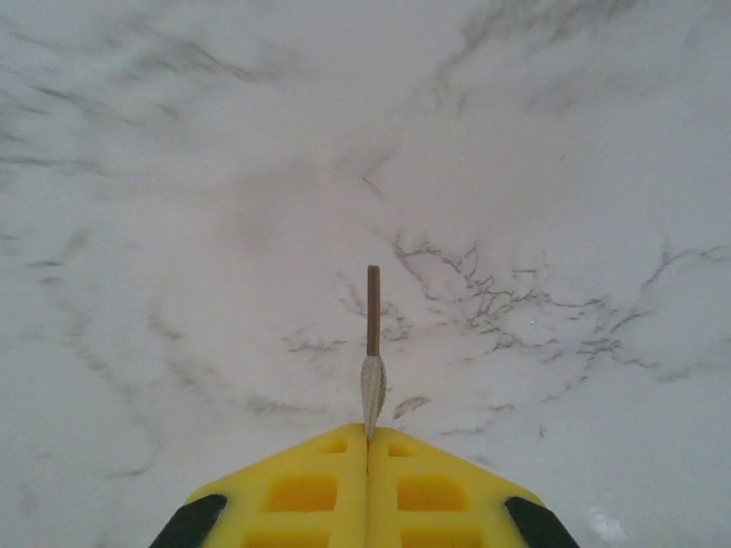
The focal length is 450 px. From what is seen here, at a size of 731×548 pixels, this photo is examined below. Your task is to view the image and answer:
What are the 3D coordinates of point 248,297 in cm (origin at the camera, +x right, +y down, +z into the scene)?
(-4.5, 0.8, 17.4)

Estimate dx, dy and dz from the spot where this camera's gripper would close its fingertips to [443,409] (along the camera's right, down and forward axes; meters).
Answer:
(0.029, 0.013, 0.074)

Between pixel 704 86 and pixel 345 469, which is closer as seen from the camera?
pixel 345 469

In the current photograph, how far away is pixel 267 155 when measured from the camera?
171 millimetres

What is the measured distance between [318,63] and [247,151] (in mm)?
42

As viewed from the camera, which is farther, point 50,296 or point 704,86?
point 50,296

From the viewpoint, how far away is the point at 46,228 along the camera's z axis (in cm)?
18.4

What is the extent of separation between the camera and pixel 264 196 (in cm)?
17.2

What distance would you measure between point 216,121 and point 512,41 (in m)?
0.113

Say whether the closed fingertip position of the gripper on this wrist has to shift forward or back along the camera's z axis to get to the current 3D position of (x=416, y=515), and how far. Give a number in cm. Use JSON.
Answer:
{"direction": "back", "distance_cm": 3.3}

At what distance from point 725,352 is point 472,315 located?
0.087 metres

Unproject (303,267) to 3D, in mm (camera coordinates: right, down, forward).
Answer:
(-24, -4, 171)

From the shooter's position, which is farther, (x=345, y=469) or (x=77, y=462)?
(x=77, y=462)

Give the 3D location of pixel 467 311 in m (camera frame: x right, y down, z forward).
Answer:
(0.037, 0.012, 0.164)

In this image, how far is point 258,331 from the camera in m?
0.174

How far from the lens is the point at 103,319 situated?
0.599ft

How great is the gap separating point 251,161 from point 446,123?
7.4 centimetres

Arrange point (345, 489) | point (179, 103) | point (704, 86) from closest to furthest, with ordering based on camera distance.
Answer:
point (345, 489)
point (704, 86)
point (179, 103)

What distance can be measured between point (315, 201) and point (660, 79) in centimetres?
12.7

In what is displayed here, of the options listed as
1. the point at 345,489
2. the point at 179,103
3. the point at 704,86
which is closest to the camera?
the point at 345,489

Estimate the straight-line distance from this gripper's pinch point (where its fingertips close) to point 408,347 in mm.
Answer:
77

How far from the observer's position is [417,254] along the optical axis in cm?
16.5

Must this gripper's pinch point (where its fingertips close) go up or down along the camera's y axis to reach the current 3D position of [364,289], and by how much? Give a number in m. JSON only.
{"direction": "up", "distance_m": 0.032}

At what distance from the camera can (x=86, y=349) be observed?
184 millimetres

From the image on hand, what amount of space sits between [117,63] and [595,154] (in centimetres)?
18.5

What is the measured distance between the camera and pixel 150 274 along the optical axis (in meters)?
0.179

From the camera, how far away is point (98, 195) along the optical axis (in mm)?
180
